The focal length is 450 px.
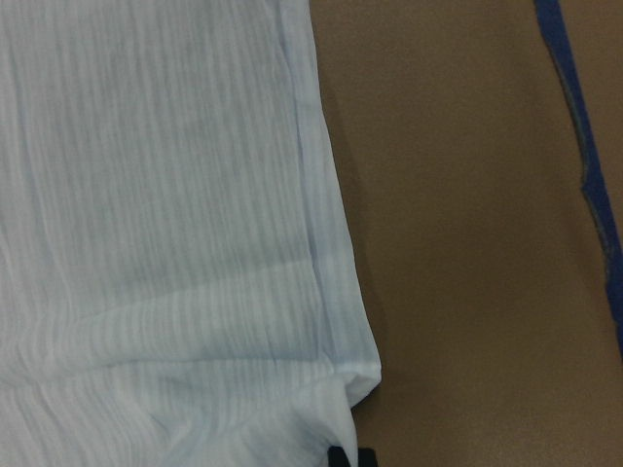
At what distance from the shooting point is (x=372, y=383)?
0.185 metres

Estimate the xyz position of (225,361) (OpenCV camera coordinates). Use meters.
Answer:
(-0.037, 0.055, 0.190)

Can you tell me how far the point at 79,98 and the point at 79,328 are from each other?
3.88 inches

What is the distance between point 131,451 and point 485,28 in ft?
0.758

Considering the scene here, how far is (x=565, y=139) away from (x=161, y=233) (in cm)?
17.0

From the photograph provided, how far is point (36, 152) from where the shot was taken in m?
0.194

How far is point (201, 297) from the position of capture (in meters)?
0.190

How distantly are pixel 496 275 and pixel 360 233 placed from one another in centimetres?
5.8

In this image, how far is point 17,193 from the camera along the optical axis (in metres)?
0.195

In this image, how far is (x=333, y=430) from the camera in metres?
0.162

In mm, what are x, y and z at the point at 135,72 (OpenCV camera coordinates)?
(-75, -67, 190)

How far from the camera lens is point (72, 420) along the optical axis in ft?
0.645

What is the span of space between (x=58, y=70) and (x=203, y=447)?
0.171 metres

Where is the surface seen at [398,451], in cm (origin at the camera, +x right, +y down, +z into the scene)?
(3.6, 9.2, 18.8)

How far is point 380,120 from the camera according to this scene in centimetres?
18.4

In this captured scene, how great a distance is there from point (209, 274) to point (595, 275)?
6.19 inches

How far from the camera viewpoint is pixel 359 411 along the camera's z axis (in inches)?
7.43

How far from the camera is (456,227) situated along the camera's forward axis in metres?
0.183
